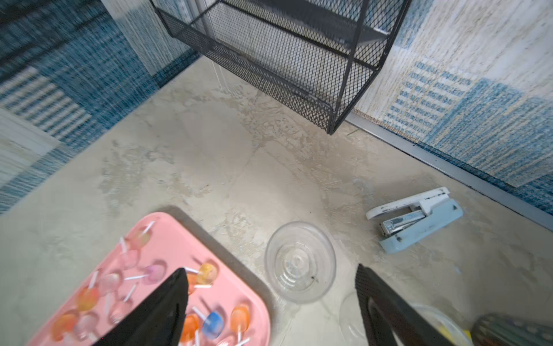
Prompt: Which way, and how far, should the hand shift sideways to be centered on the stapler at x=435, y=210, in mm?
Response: Around 194 millimeters right.

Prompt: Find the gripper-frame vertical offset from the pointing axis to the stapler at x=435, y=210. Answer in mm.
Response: It's 57 millimeters down.

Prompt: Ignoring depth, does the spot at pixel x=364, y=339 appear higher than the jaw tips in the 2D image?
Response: No.

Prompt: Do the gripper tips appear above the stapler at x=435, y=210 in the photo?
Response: No.

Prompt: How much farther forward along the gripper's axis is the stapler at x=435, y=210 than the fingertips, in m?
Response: 0.129 meters more.

